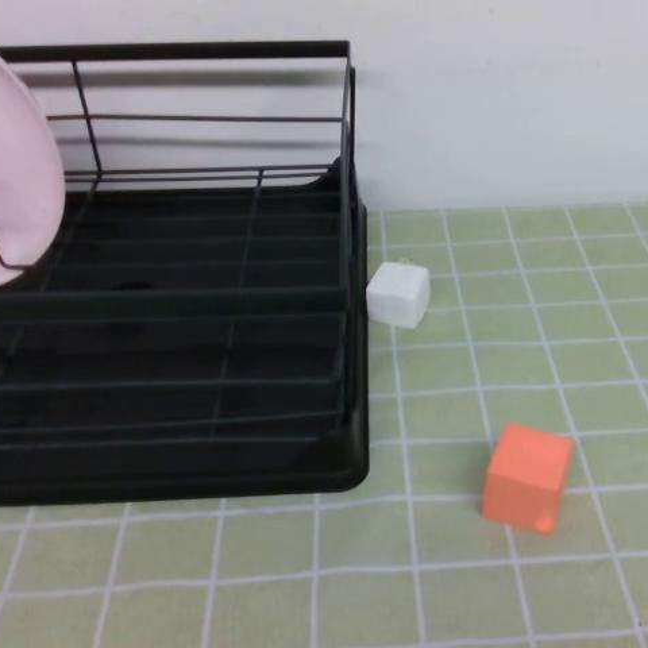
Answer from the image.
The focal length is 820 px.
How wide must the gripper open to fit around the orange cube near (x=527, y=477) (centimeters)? 3.5 cm
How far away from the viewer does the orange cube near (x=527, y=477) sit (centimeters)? 38.5 cm
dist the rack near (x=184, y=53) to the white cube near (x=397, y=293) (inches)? 8.9 in
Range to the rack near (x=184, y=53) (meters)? 0.560 m
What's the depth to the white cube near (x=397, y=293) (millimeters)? 506 mm
